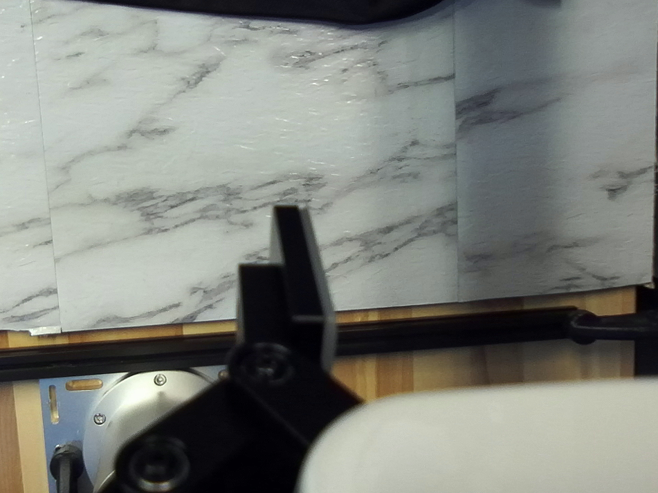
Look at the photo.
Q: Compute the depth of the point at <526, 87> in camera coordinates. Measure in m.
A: 0.574 m
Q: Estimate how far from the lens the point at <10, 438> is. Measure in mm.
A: 550 mm
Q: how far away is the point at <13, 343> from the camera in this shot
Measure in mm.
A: 531 mm
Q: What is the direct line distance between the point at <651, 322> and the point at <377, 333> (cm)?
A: 21.1 cm
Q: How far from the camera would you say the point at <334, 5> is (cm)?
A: 52.6 cm
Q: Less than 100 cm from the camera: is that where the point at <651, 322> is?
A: Yep
